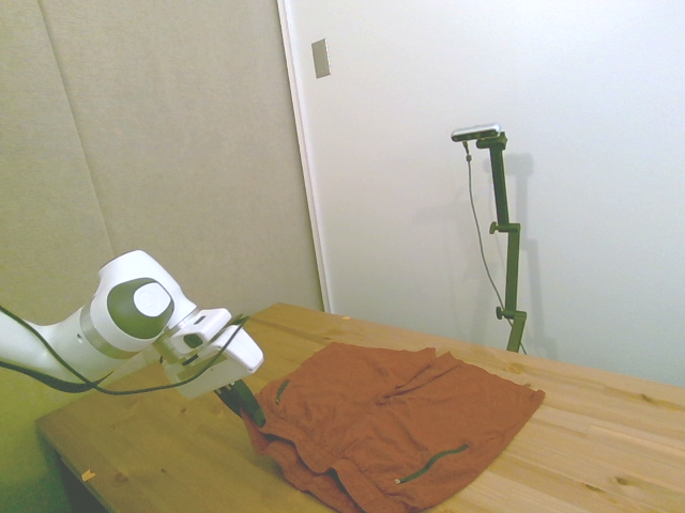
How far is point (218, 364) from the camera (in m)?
0.644
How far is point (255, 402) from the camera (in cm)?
69.8
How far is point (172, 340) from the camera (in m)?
0.625
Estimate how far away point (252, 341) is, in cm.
64.0
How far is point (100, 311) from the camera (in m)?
0.526
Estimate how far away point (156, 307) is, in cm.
57.3
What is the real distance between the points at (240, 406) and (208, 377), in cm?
7.3
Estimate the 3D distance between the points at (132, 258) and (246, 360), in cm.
22.6
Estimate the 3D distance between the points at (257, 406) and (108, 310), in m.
0.295
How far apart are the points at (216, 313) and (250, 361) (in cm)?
9.3
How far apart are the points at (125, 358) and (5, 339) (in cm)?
13.4
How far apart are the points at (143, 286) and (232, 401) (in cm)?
24.6
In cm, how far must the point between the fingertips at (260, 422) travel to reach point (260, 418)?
1.4
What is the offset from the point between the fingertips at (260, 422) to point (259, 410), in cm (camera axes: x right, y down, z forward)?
-0.1, -2.2, -0.6
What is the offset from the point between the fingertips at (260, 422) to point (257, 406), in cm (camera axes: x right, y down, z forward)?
-0.4, -3.0, -0.8
